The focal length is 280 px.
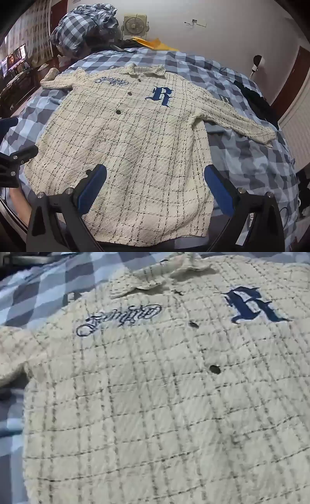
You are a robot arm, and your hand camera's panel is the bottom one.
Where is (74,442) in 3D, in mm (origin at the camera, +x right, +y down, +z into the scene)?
(-92, 71, 306)

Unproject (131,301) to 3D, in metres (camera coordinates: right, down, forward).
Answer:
(-0.040, -0.136, 0.483)

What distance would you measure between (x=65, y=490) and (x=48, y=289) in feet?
1.843

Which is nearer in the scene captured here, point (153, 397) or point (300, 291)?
point (153, 397)

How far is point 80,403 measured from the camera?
13.38 inches

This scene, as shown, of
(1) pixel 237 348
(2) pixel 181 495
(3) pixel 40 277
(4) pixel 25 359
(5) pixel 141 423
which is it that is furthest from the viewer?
(3) pixel 40 277

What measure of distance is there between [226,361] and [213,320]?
9.3cm

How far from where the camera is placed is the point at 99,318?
0.459m

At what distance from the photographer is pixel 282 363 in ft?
1.108

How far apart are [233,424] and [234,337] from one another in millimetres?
147

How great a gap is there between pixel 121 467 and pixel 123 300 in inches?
13.20

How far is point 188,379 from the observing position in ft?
1.117

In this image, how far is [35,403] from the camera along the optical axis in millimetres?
351

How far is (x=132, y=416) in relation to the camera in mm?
316

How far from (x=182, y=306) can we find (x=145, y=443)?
0.256m

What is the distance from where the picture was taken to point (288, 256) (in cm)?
59.8

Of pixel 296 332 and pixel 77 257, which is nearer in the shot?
pixel 296 332

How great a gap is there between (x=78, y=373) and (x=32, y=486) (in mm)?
160

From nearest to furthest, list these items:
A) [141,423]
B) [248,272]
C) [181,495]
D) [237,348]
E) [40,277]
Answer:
[181,495]
[141,423]
[237,348]
[248,272]
[40,277]

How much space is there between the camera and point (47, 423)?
12.82 inches

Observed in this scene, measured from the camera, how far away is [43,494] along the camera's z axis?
262mm

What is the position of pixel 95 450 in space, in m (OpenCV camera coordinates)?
(-0.065, 0.078, 0.295)
